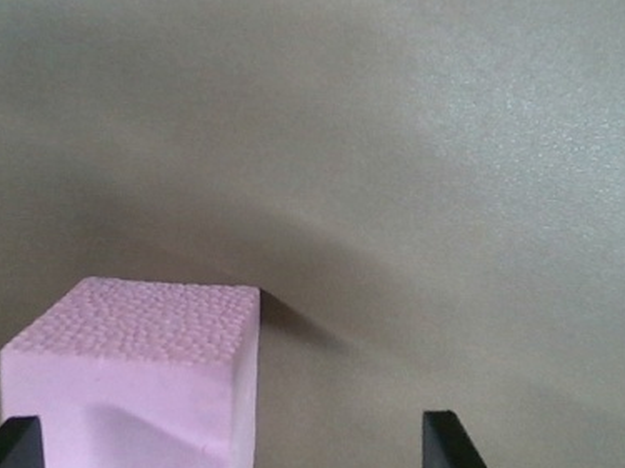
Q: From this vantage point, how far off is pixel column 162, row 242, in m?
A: 0.211 metres
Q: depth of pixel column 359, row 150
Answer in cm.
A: 20.2 centimetres
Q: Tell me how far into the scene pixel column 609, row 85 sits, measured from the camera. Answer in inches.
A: 7.7 inches
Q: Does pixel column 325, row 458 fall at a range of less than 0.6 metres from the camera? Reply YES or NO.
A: YES
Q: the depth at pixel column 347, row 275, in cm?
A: 21.2 centimetres
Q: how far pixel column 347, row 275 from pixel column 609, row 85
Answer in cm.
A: 9.8 centimetres
